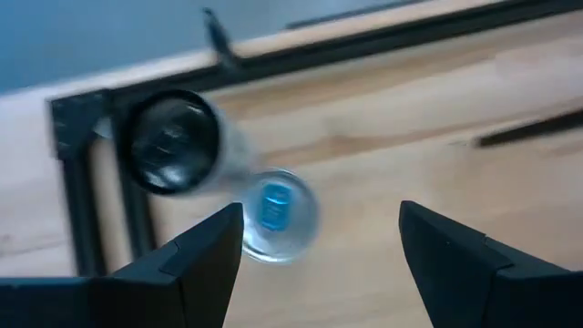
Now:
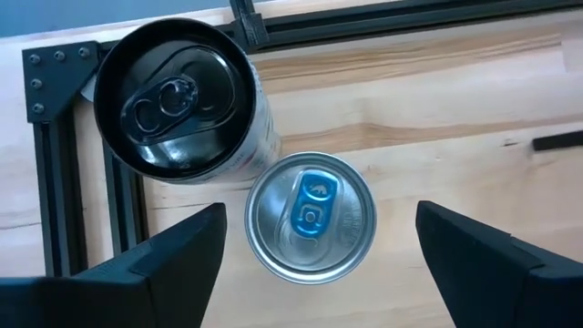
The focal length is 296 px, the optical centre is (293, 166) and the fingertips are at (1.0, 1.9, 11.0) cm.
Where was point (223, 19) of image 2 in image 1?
[210, 62]
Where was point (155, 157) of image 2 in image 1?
[158, 180]
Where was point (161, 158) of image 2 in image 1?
[163, 181]
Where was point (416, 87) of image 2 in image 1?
[375, 103]
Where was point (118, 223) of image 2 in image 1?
[132, 237]
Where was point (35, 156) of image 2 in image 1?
[62, 186]
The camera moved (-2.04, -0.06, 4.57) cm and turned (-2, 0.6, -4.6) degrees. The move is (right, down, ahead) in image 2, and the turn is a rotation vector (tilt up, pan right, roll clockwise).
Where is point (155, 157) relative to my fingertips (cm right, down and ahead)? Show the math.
Same point in image 1: (158, 180)
Lens distortion: small
Corrected for the turn = (158, 180) rotated by (2, -0.6, 4.6) degrees = (154, 159)
Shift in y = 159 - 157 = 2 px, too small to triangulate
Estimated depth ≈ 9.9 cm
Right of the camera = (x - centre x) * depth / focal length = (155 - 293) * 9.9 / 296 = -4.6 cm
Down from the camera = (y - centre y) * depth / focal length = (157 - 166) * 9.9 / 296 = -0.3 cm
From the fingertips = (right, down, depth) - fingertips = (-4.6, -0.3, 9.9) - (1.0, 1.9, 11.0) = (-5.6, -2.2, -1.1) cm
Between the fingers? no
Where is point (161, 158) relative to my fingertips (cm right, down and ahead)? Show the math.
Same point in image 1: (163, 181)
Lens distortion: small
Corrected for the turn = (163, 181) rotated by (2, -0.6, 4.6) degrees = (159, 160)
Shift in x = 159 - 161 = -2 px, too small to triangulate
Estimated depth ≈ 9.9 cm
Right of the camera = (x - centre x) * depth / focal length = (161 - 293) * 9.9 / 296 = -4.4 cm
Down from the camera = (y - centre y) * depth / focal length = (158 - 166) * 9.9 / 296 = -0.3 cm
From the fingertips = (right, down, depth) - fingertips = (-4.4, -0.3, 9.9) - (1.0, 1.9, 11.0) = (-5.4, -2.2, -1.1) cm
Between the fingers? no
